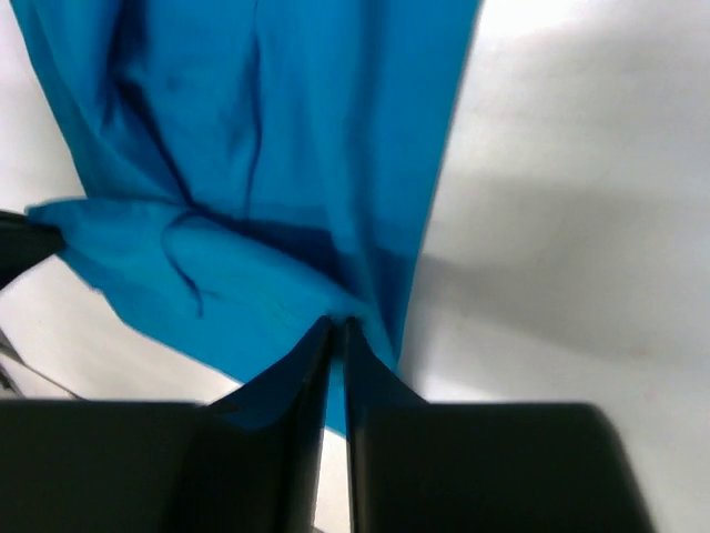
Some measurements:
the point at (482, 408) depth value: 3.4 centimetres.
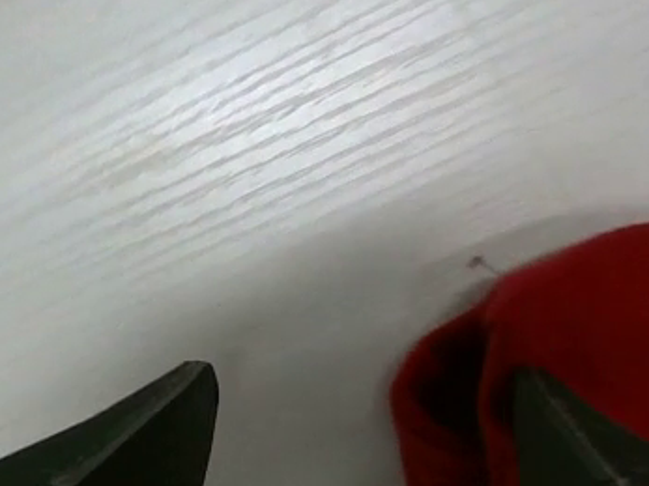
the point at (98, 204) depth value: 17.7 centimetres.
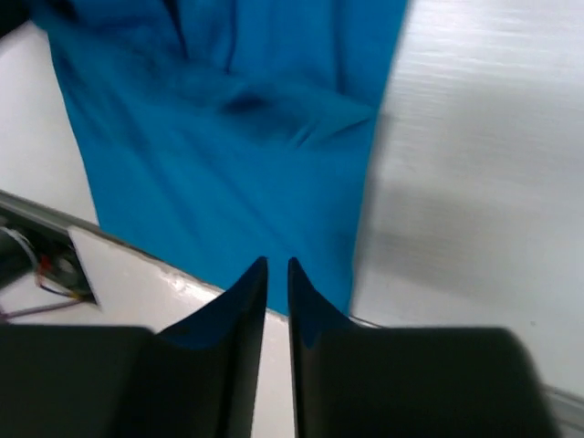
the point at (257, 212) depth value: 22.7 centimetres.
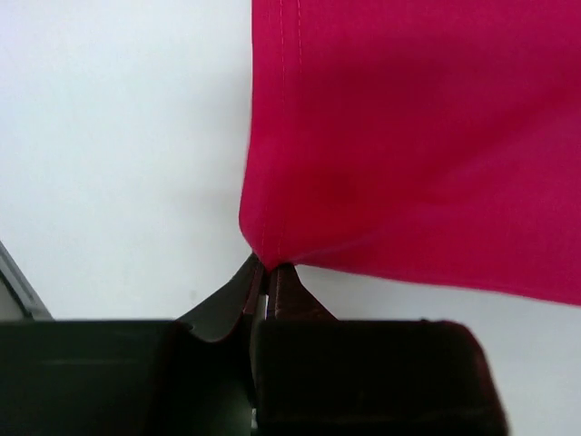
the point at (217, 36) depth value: 13.7 centimetres.
